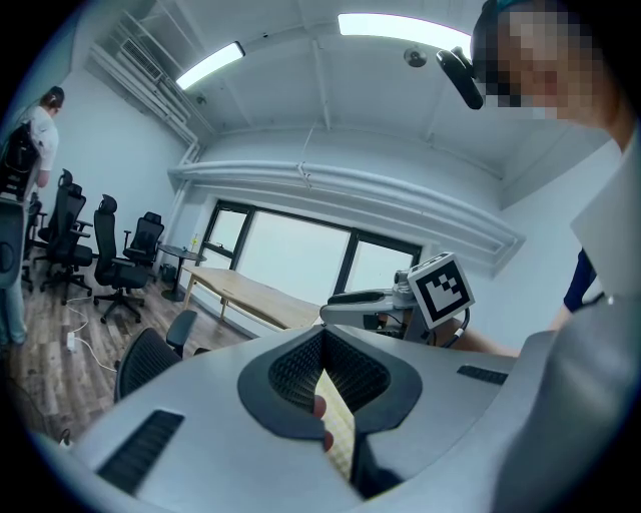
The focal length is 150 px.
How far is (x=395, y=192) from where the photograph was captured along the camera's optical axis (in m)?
1.359

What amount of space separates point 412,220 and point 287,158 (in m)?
1.973

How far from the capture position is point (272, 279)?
2287 mm

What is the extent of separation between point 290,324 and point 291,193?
1733 mm

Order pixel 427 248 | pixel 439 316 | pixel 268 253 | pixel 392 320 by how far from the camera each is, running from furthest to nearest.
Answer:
pixel 268 253, pixel 427 248, pixel 392 320, pixel 439 316

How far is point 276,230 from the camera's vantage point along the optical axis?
239.9cm

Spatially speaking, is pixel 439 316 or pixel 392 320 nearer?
pixel 439 316

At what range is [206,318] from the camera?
191.4 centimetres

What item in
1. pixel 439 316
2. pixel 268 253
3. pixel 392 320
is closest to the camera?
pixel 439 316

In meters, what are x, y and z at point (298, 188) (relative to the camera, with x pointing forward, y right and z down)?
(2.055, -0.325, -0.925)

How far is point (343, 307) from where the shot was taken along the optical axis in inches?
8.04

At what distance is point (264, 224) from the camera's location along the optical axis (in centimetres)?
246.2

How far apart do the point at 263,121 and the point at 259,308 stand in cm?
324.7

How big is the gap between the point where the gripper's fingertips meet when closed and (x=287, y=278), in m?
2.216

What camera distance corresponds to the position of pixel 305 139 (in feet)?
6.806

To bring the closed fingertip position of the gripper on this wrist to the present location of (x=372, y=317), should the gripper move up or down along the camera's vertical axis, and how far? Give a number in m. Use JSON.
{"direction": "down", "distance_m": 0.030}

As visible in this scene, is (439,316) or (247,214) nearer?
(439,316)

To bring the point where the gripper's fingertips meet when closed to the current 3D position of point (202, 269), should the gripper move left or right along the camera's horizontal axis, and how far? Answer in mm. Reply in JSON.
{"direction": "left", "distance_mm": 1397}

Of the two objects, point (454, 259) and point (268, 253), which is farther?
point (268, 253)

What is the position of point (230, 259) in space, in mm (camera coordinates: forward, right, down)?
(2501, -1639, 98)

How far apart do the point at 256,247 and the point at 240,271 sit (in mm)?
496

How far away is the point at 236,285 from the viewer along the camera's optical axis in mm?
1443

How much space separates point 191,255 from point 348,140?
3.090m

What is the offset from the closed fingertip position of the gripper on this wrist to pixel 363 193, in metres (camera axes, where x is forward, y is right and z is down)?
(1.475, 0.449, -0.716)

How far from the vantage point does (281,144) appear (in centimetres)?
214.3

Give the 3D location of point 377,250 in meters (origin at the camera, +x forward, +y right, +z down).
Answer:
(2.084, 0.786, -0.037)

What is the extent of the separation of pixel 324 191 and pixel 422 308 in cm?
203.7
